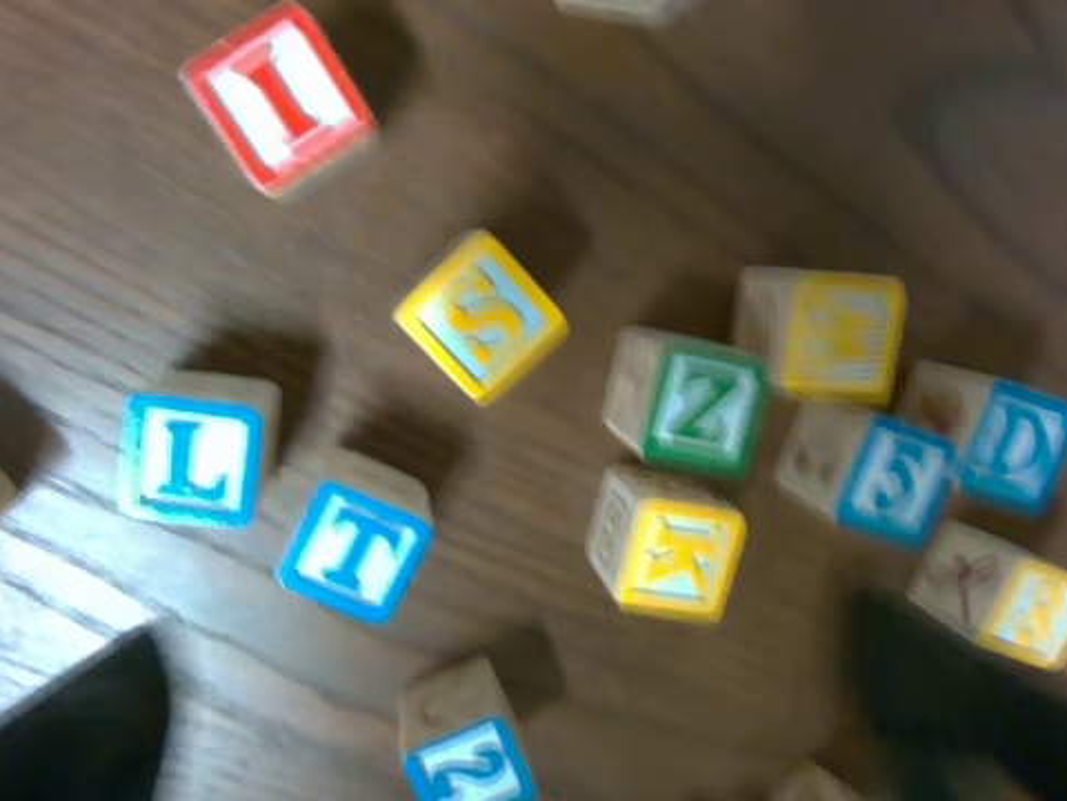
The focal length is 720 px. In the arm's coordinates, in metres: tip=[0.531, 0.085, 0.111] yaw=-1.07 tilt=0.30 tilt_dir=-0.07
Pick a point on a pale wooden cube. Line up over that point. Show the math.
Pale wooden cube: at (1021, 608)
Where the gripper would land: (423, 449)
Error right in the picture ≈ 0.176 m
Error up in the picture ≈ -0.049 m
Picture right, in the arm's axes = (cos(yaw), sin(yaw)) = (cos(-1.07), sin(-1.07)) = (0.480, -0.877)
Picture up, in the arm's axes = (-sin(yaw), cos(yaw)) = (0.877, 0.480)
Move = error right * picture right + error up * picture up = 0.176 * (0.480, -0.877) + (-0.049) * (0.877, 0.480) = (0.042, -0.178) m
New position = tip + move = (0.531, 0.085) + (0.042, -0.178) = (0.573, -0.093) m
Distance to move = sqrt(0.042^2 + (-0.178)^2) = 0.183 m
Lined up already (within 0.02 m)? 0.183 >= 0.02, so no
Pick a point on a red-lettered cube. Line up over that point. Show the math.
Red-lettered cube: at (270, 87)
Where the gripper would land: (423, 449)
Error right in the picture ≈ -0.033 m
Error up in the picture ≈ 0.089 m
Picture right, in the arm's axes = (cos(yaw), sin(yaw)) = (cos(-1.07), sin(-1.07)) = (0.480, -0.877)
Picture up, in the arm's axes = (-sin(yaw), cos(yaw)) = (0.877, 0.480)
Move = error right * picture right + error up * picture up = -0.033 * (0.480, -0.877) + 0.089 * (0.877, 0.480) = (0.062, 0.072) m
New position = tip + move = (0.531, 0.085) + (0.062, 0.072) = (0.593, 0.157) m
Distance to move = sqrt(0.062^2 + 0.072^2) = 0.095 m
Lined up already (within 0.02 m)? 0.095 >= 0.02, so no
